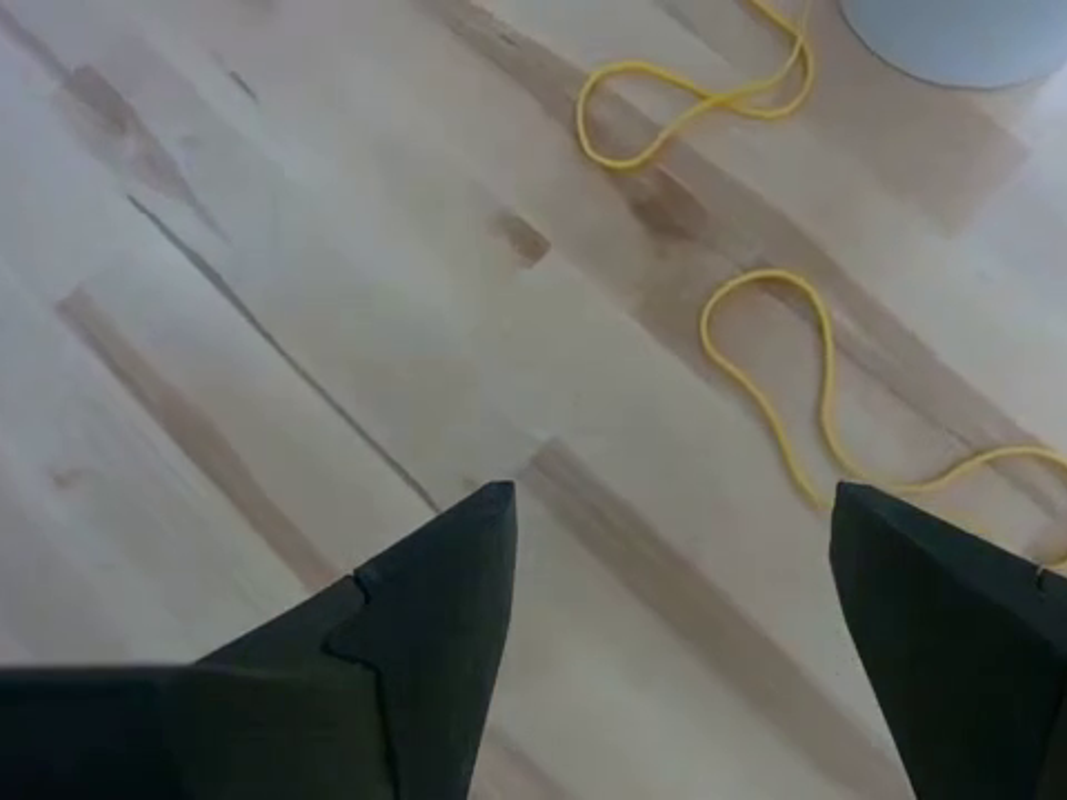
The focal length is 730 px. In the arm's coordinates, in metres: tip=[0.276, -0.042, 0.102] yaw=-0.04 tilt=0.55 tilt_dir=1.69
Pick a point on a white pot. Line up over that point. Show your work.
White pot: at (965, 43)
Going straight down, the gripper lands at: (690, 526)
Gap right in the image ~ 0.085 m
Gap up in the image ~ 0.145 m
Image right, in the arm's axes = (cos(yaw), sin(yaw)) = (cos(-0.04), sin(-0.04)) = (0.999, -0.040)
Image up, in the arm's axes = (-sin(yaw), cos(yaw)) = (0.040, 0.999)
Move = gap right * image right + gap up * image up = 0.085 * (0.999, -0.040) + 0.145 * (0.040, 0.999) = (0.091, 0.141) m
Target = tip + move = (0.276, -0.042) + (0.091, 0.141) = (0.367, 0.099) m
Length of the move = sqrt(0.091**2 + 0.141**2) = 0.168 m
Lined up already (within 0.02 m)? 0.168 >= 0.02, so no
